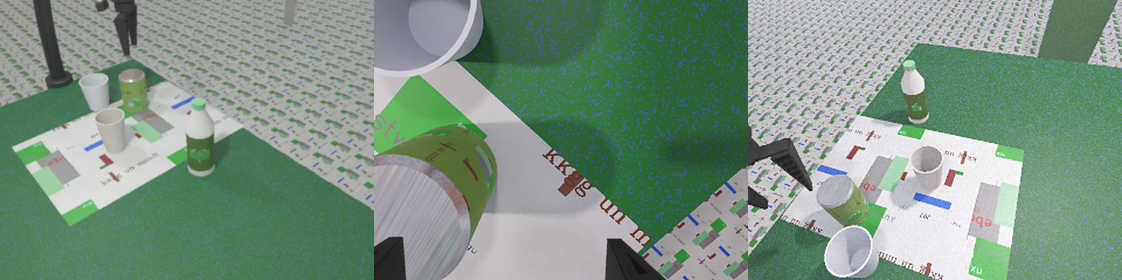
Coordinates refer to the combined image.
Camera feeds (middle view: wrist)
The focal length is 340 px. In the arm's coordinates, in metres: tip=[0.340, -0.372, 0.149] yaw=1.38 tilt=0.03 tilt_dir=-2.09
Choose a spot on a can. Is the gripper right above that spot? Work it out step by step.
Can: at (416, 200)
Going straight down, the gripper lands at: (526, 156)
Error right in the image ≈ -0.050 m
Error up in the image ≈ 0.004 m
Image right, in the arm's axes = (cos(yaw), sin(yaw)) = (cos(1.38), sin(1.38)) = (0.190, 0.982)
Image up, in the arm's axes = (-sin(yaw), cos(yaw)) = (-0.982, 0.190)
Move = error right × image right + error up × image up = -0.050 × (0.190, 0.982) + 0.004 × (-0.982, 0.190) = (-0.013, -0.048) m
Goal = tip + move = (0.340, -0.372) + (-0.013, -0.048) = (0.327, -0.420) m
Length of the move = √((-0.013)² + (-0.048)²) = 0.050 m
Lined up (within 0.02 m)? 0.050 ≥ 0.02, so no
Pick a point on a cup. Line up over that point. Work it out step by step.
Cup: at (401, 32)
Going straight down, the gripper lands at: (526, 156)
Error right in the image ≈ -0.090 m
Error up in the image ≈ 0.095 m
Image right, in the arm's axes = (cos(yaw), sin(yaw)) = (cos(1.38), sin(1.38)) = (0.190, 0.982)
Image up, in the arm's axes = (-sin(yaw), cos(yaw)) = (-0.982, 0.190)
Move = error right × image right + error up × image up = -0.090 × (0.190, 0.982) + 0.095 × (-0.982, 0.190) = (-0.110, -0.070) m
Goal = tip + move = (0.340, -0.372) + (-0.110, -0.070) = (0.230, -0.442) m
Length of the move = √((-0.110)² + (-0.070)²) = 0.130 m
Already lined up (within 0.02 m)? 0.130 ≥ 0.02, so no
